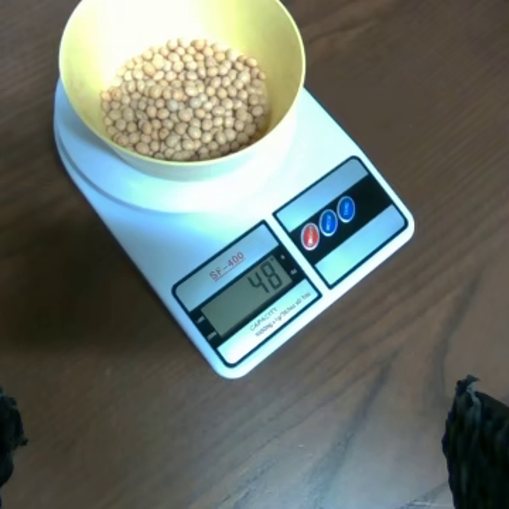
Operator question: is the bowl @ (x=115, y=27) on the right of the gripper? True or false?
False

Tell me the sideways distance I'd have to cover to line up with the white scale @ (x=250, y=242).
0.3 in to the right

How big is the sideways gap from the hand to the display, and which way?
0.7 in to the right

How far is the white scale in front of your fingers, counting only the gripper's forward direction?
6.6 in

